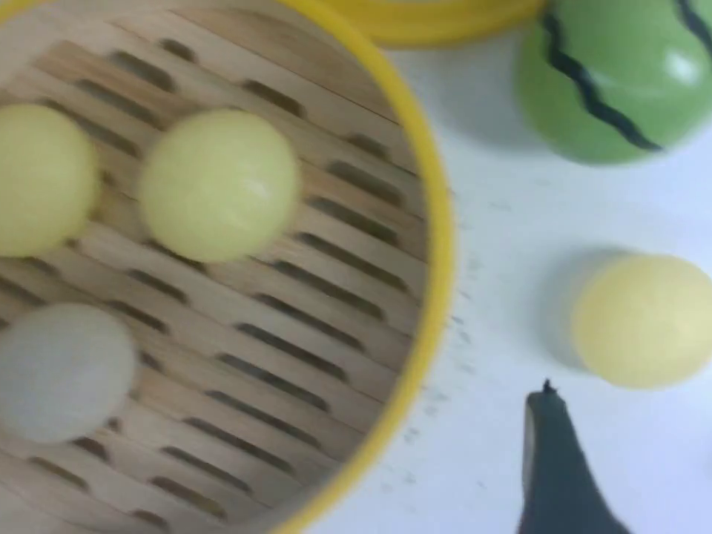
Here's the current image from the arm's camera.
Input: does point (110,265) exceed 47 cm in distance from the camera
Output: no
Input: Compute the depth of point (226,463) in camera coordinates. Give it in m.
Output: 0.264 m
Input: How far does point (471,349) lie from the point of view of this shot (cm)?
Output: 28.4 cm
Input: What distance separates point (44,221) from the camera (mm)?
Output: 237 mm
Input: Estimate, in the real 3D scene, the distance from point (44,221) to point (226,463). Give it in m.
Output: 0.111 m
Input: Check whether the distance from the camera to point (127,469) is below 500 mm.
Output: yes
